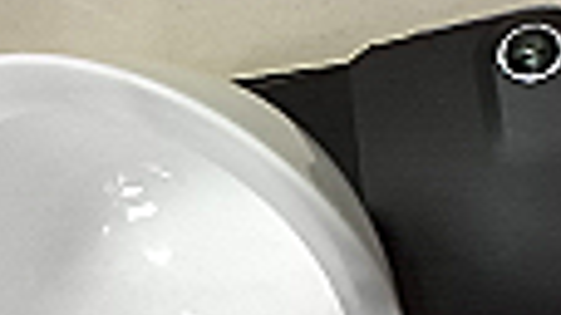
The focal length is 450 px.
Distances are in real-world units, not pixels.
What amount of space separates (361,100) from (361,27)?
315 mm

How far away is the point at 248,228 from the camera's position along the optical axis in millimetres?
168

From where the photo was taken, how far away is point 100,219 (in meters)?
0.183

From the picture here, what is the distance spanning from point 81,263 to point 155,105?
92 mm

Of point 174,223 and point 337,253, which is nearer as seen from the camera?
point 337,253

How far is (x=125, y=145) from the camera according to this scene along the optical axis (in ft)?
0.539

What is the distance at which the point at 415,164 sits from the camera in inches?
16.77

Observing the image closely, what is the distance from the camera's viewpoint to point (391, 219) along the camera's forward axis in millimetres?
425

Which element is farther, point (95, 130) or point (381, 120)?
point (381, 120)

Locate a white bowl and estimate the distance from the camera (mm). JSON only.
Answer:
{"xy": [115, 233], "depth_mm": 185}

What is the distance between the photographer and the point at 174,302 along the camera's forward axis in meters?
0.182

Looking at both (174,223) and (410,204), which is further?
(410,204)

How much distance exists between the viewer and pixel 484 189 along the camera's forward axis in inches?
15.53

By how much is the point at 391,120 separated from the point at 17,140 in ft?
1.157

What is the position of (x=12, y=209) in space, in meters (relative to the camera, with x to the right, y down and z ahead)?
(-0.104, 0.020, 0.176)

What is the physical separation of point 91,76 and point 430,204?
0.350m

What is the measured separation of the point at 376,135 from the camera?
450mm

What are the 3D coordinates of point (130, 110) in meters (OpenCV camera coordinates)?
(-0.046, -0.014, 0.138)
